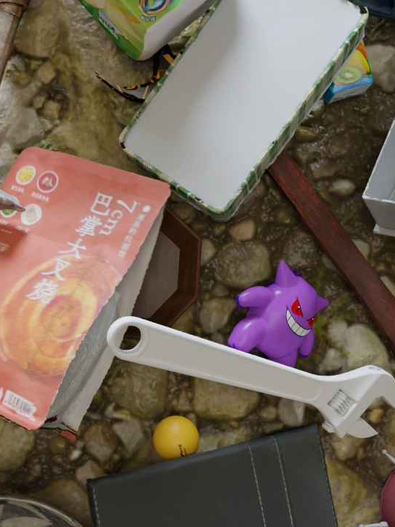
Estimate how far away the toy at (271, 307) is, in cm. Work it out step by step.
Edge pixels: (281, 260), (248, 352)
Physical span ≈ 8.4 cm
Apparent span = √((281 - 248)² + (352 - 260)²) = 98 px
Focal length ≈ 670 px
Distance from the camera = focal length × physical span / apparent span = 670 × 8.4 / 98 = 57.4 cm
